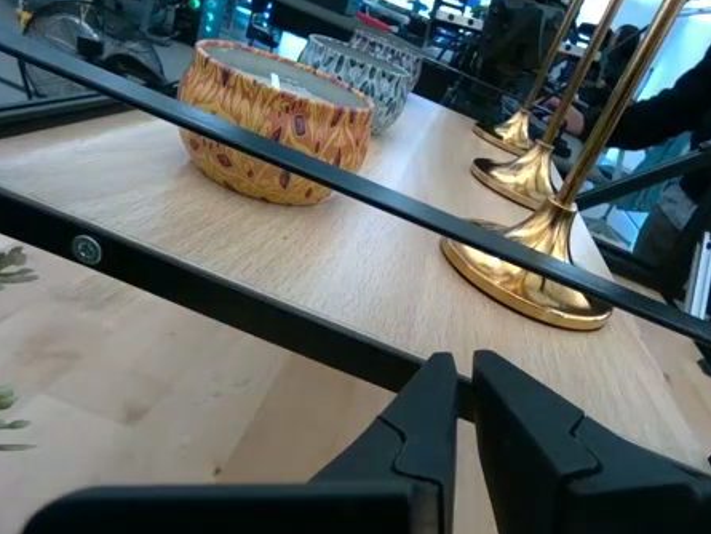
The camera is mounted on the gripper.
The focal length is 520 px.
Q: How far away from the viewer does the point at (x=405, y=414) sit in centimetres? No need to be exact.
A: 7 centimetres
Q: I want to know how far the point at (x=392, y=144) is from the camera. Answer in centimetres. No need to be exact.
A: 28 centimetres
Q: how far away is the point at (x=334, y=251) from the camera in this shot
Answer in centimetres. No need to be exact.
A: 15 centimetres
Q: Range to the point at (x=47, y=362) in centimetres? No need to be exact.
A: 28 centimetres
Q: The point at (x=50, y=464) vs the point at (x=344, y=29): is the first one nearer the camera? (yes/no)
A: Yes
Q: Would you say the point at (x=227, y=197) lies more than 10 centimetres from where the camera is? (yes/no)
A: Yes
